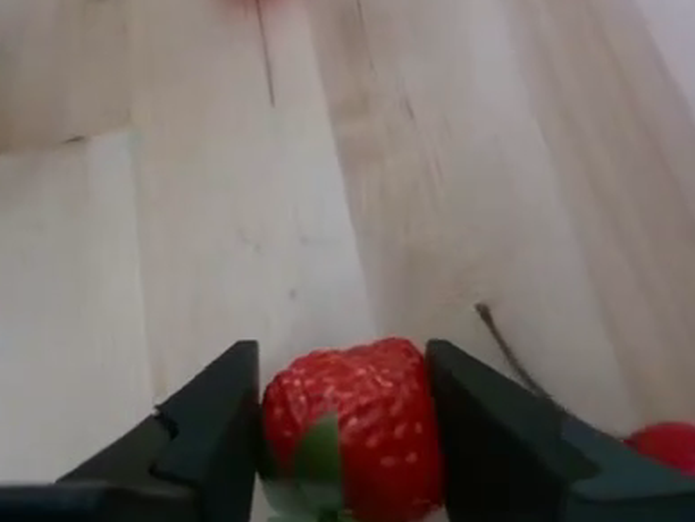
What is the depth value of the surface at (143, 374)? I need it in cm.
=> About 11.3 cm.
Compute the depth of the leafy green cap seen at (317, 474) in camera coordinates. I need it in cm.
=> About 8.9 cm.
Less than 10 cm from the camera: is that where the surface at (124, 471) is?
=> Yes.
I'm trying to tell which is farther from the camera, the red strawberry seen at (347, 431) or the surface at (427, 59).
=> The surface at (427, 59).
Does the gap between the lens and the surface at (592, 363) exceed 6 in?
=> No.
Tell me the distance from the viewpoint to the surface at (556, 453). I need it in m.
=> About 0.068 m.
